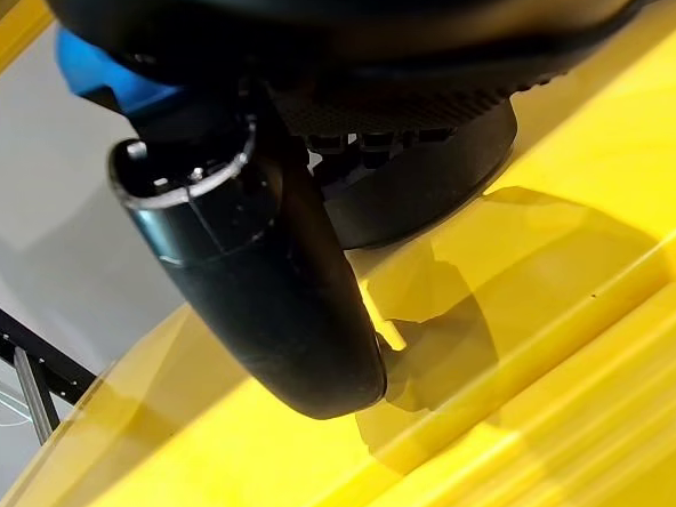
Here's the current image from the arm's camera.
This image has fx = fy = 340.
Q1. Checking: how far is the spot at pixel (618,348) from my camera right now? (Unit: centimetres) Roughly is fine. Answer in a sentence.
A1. It's 7 cm away.

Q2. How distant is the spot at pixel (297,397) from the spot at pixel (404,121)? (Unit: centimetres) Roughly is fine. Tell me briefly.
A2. Just about 6 cm.

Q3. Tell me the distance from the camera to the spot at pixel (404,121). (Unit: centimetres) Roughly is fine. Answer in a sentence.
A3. The camera is 6 cm from the spot at pixel (404,121).

